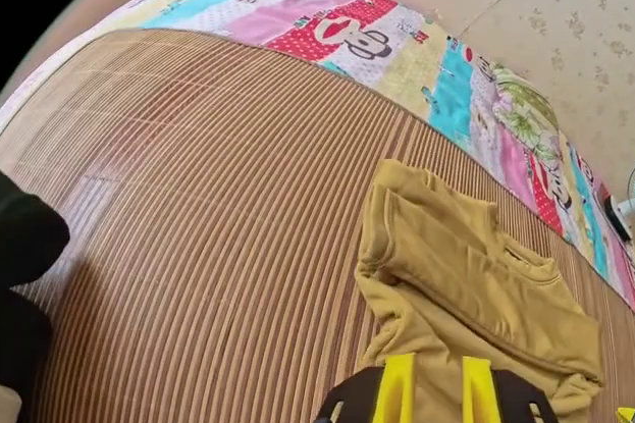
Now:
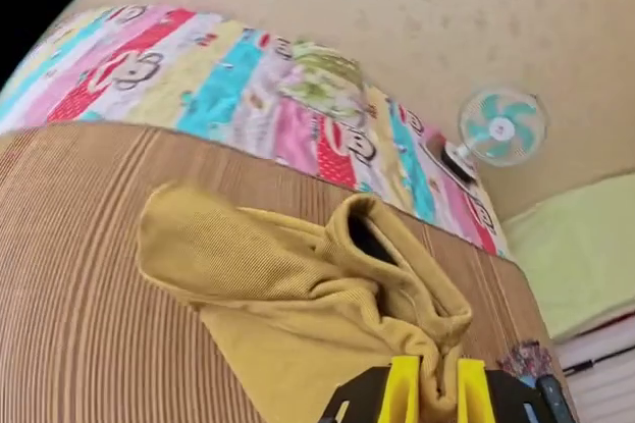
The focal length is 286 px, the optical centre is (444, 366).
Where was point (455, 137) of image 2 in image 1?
[620, 193]
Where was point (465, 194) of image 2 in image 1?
[624, 252]
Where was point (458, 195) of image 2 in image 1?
[619, 253]
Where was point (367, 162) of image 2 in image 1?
[565, 209]
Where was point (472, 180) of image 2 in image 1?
[628, 239]
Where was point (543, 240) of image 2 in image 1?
out of view
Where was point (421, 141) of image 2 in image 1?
[593, 191]
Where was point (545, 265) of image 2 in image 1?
out of view
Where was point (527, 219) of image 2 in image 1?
out of view
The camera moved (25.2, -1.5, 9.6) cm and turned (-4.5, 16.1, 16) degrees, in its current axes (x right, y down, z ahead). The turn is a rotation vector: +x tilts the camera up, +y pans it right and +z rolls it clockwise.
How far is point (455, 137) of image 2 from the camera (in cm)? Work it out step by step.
In image 1: (620, 193)
Lens distortion: too large to triangulate
Estimated depth ≈ 139.7 cm
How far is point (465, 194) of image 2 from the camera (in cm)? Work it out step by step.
In image 1: (624, 252)
Lens distortion: too large to triangulate
Estimated depth ≈ 126.4 cm
